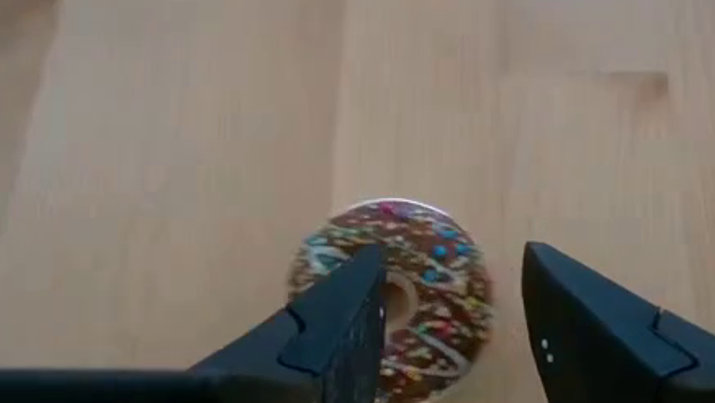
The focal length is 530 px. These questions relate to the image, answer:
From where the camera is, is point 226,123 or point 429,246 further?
point 226,123

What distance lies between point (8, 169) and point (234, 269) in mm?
81

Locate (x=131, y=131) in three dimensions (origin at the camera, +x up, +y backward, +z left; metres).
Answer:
(0.022, -0.169, 0.069)

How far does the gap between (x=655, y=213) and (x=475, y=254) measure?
0.051m

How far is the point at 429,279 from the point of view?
0.412 ft

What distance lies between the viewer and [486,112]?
0.492 feet

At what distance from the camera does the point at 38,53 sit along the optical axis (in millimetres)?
184

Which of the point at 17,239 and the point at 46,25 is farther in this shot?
the point at 46,25

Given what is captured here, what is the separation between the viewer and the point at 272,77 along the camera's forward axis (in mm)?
165

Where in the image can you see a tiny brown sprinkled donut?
[395,300]

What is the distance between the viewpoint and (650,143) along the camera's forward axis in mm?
139

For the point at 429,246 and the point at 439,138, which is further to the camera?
the point at 439,138

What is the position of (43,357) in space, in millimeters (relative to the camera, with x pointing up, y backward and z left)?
(-42, -153, 84)

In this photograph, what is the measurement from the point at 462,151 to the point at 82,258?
0.112 metres

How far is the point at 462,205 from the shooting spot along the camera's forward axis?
144 mm

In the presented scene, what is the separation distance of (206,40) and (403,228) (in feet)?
0.309

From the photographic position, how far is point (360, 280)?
86 millimetres

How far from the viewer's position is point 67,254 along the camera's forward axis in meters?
0.160
